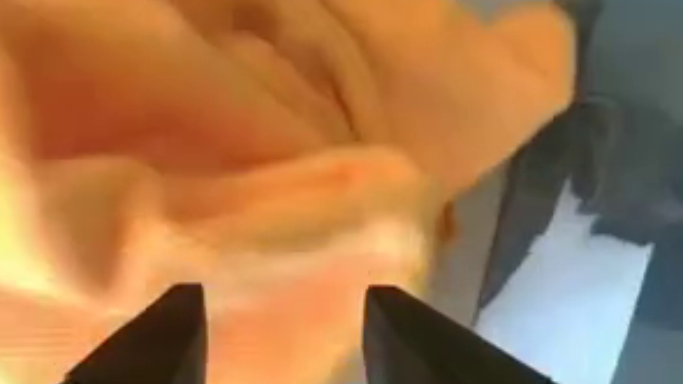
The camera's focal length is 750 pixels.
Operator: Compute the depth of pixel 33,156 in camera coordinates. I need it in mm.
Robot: About 123 millimetres.
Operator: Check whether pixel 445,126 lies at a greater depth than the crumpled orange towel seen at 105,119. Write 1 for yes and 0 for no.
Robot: 1
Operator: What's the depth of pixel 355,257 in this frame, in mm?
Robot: About 159 millimetres.
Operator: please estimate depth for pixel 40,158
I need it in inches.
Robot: About 4.9 inches.
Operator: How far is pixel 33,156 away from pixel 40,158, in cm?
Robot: About 0.2 centimetres.
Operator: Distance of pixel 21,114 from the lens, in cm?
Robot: About 12.4 centimetres.
